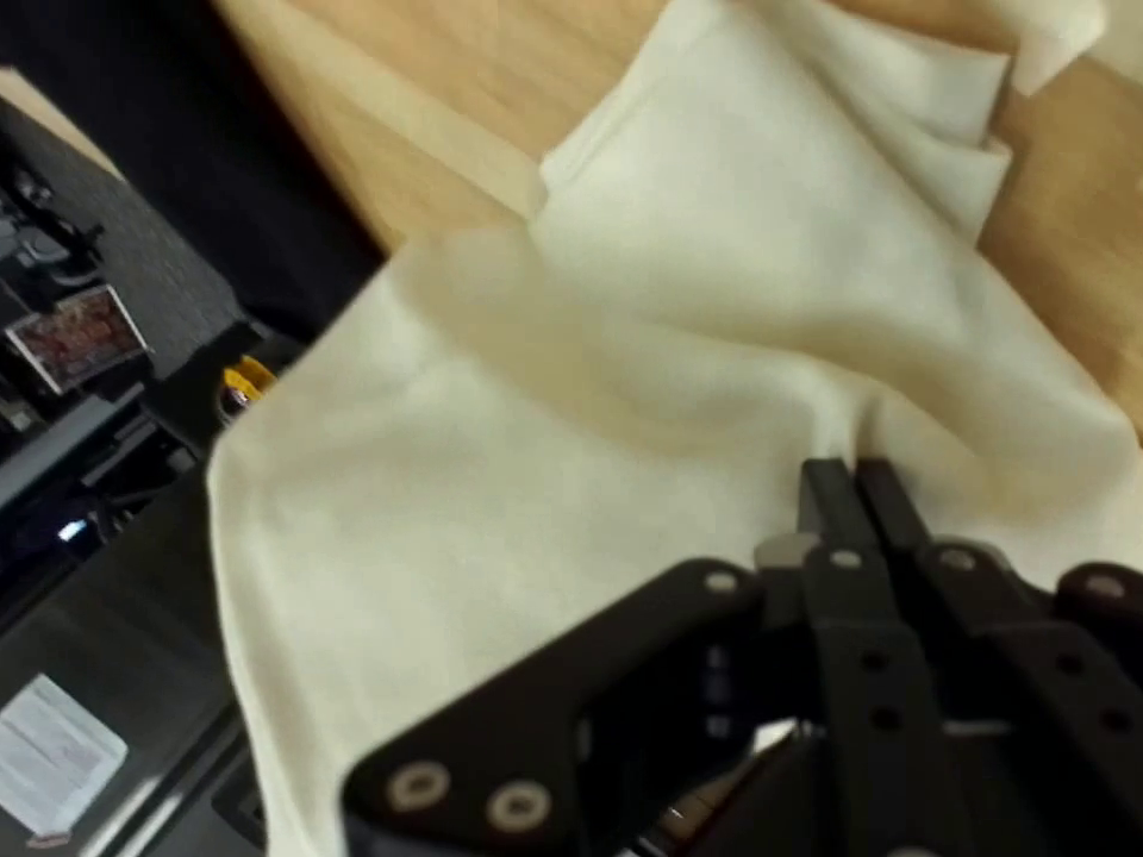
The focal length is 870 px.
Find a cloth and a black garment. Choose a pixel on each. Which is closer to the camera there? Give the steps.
Cloth: at (539, 430), depth ≈ 18.8 cm
Black garment: at (138, 63), depth ≈ 26.8 cm
Compare the depths: 18.8 < 26.8
Answer: cloth
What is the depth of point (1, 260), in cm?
447.1
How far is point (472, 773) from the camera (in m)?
0.084
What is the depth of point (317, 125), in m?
0.301
